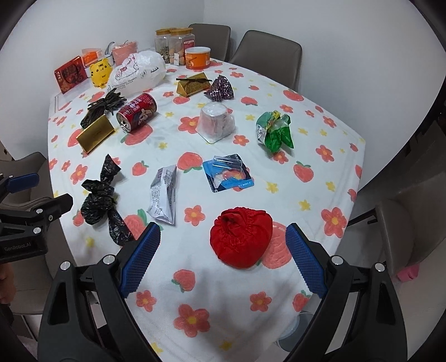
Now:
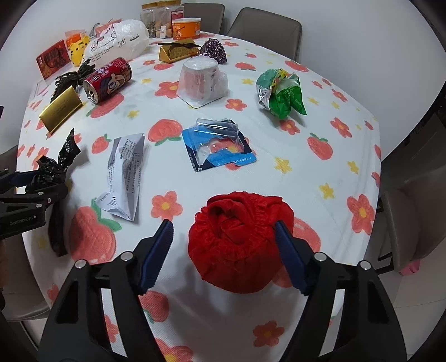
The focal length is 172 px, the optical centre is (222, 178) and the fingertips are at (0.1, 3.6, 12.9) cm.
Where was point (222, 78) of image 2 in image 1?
[231, 120]
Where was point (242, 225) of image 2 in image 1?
[239, 226]
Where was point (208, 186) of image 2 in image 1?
[221, 202]
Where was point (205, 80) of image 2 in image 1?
[218, 125]
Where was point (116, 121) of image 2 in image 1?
[149, 151]
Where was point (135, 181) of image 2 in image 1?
[171, 197]
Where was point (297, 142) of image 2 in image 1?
[285, 169]
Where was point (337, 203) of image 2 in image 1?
[312, 214]
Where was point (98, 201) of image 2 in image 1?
[147, 210]
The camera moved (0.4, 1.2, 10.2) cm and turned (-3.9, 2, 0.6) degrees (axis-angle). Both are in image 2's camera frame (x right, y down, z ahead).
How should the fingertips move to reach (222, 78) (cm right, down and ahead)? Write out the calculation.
In image 1: (231, 120)
Lens distortion: too large to triangulate
Estimated depth ~ 23.9 cm
Right of the camera ~ 0.0 cm
Down from the camera ~ -15.9 cm
From the fingertips = (right, down, depth) - fingertips = (0.0, -15.9, 23.9) - (0.1, 3.6, 12.9) = (-0.1, -19.5, 11.0) cm
Would closing now pinch that exact spot? no
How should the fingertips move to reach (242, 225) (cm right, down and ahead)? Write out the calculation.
In image 1: (239, 226)
Lens distortion: too large to triangulate
Estimated depth ~ 10.9 cm
Right of the camera = (x - centre x) * depth / focal length = (242 - 222) * 10.9 / 172 = 1.3 cm
Down from the camera = (y - centre y) * depth / focal length = (225 - 178) * 10.9 / 172 = 3.0 cm
From the fingertips = (right, down, depth) - fingertips = (1.3, 3.0, 10.9) - (0.1, 3.6, 12.9) = (1.2, -0.6, -2.0) cm
Would closing now pinch that exact spot? maybe
